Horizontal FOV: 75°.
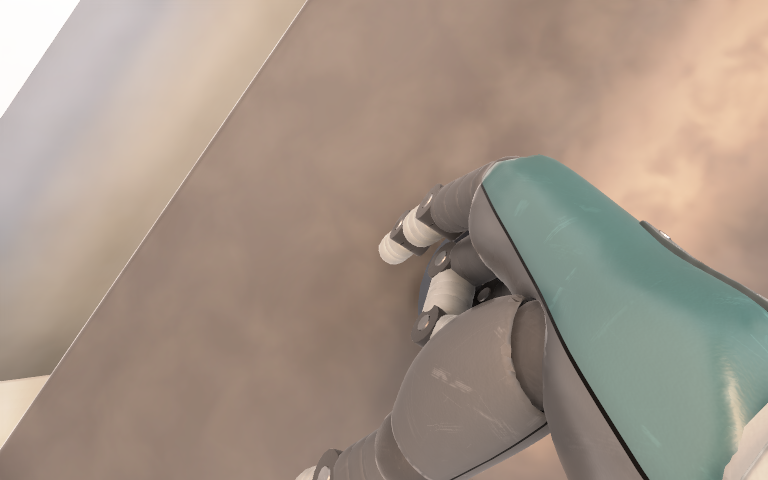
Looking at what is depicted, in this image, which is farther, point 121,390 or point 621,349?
point 121,390

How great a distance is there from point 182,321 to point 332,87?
6.68 inches

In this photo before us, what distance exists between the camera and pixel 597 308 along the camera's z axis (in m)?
0.083

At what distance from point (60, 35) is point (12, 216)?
0.212 metres

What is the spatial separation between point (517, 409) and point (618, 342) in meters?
0.026

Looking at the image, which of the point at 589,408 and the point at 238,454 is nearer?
the point at 589,408

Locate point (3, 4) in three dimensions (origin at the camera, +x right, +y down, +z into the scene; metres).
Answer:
(-0.238, -0.147, 0.315)

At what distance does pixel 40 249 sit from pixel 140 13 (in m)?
0.311

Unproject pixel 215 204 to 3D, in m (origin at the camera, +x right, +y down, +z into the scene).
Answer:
(-0.105, -0.022, 0.314)

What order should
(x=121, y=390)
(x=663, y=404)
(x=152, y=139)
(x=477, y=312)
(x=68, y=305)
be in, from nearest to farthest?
(x=663, y=404) < (x=477, y=312) < (x=121, y=390) < (x=152, y=139) < (x=68, y=305)

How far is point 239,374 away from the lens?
294mm

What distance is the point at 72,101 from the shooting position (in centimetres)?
54.3

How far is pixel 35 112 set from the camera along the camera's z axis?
517mm

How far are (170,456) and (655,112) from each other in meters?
0.332

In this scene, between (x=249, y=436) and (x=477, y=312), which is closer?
(x=477, y=312)

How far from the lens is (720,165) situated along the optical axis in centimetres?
25.0

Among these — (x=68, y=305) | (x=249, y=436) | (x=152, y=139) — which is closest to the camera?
(x=249, y=436)

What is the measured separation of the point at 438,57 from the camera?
293 millimetres

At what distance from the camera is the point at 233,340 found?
0.298 m

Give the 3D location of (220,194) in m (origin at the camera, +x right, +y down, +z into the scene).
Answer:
(-0.102, -0.028, 0.314)

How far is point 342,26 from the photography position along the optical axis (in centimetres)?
31.1

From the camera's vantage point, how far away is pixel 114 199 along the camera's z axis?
0.670 metres

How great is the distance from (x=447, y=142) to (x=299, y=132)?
9.1cm
